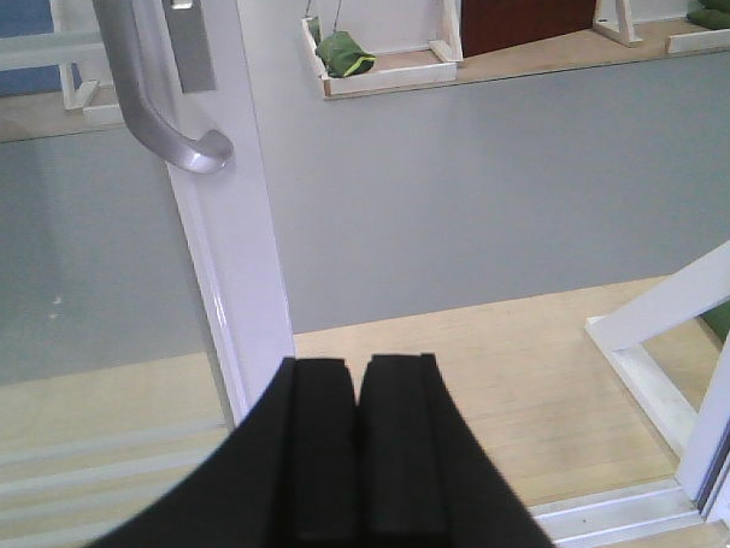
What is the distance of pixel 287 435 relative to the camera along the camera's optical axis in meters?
0.092

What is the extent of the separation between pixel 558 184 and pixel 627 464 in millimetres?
1048

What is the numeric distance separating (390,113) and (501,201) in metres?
0.804

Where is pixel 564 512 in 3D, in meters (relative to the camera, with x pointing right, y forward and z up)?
(0.327, 1.013, -0.390)

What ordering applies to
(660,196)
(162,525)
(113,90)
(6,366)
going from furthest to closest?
(660,196) → (6,366) → (113,90) → (162,525)

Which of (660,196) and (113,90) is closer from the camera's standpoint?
(113,90)

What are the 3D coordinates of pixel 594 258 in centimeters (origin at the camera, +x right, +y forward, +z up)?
(61.0, 160.4, 4.3)

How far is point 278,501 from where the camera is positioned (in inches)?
3.07

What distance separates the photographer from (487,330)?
136.7 centimetres

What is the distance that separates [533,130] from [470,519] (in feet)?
7.630

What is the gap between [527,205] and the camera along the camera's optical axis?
182.7cm

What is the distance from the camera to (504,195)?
188.0cm

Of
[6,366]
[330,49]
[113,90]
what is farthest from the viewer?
[330,49]

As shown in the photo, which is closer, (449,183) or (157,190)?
(157,190)

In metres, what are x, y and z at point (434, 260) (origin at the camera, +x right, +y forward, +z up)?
(0.190, 1.627, 0.036)

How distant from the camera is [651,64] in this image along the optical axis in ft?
8.871

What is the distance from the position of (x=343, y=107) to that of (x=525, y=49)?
1.055 meters

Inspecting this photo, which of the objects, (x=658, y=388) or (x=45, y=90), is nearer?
(x=45, y=90)

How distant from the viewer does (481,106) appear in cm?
245.3

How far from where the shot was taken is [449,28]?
2.887 m

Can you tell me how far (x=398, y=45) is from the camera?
3014 mm

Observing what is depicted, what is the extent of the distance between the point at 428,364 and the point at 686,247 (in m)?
1.743

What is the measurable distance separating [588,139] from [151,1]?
2.003m
